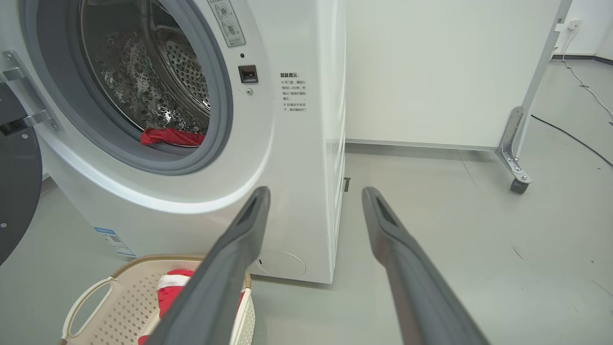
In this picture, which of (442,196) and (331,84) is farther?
(442,196)

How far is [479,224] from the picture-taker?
2.087ft

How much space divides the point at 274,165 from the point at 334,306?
1.121 ft

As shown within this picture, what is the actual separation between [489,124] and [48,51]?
1084mm

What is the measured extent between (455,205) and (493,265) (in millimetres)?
200

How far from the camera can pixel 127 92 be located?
506 millimetres

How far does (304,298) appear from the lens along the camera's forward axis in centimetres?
49.9

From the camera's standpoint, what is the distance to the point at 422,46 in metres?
0.677

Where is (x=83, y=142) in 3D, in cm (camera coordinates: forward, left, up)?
(40.2, 39.2, 4.9)

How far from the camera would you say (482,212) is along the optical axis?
66.7cm

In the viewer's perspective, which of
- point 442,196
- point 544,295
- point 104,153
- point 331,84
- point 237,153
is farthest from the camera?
point 442,196

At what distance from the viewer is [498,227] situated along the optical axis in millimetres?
622

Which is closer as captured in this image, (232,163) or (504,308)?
(232,163)

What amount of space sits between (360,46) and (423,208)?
519 mm

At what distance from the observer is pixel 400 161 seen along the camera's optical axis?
892 mm

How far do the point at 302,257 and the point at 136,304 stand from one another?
339 millimetres

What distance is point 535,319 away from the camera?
1.417ft

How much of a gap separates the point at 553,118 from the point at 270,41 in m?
1.527

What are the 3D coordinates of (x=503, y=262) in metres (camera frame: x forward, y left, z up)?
(0.538, -0.463, -0.218)

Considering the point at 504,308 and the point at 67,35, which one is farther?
the point at 504,308

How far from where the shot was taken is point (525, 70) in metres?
0.654

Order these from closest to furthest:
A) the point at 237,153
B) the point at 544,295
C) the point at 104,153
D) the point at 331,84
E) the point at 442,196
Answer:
the point at 331,84
the point at 237,153
the point at 104,153
the point at 544,295
the point at 442,196

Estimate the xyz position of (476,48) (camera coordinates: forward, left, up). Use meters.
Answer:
(0.651, -0.483, 0.343)
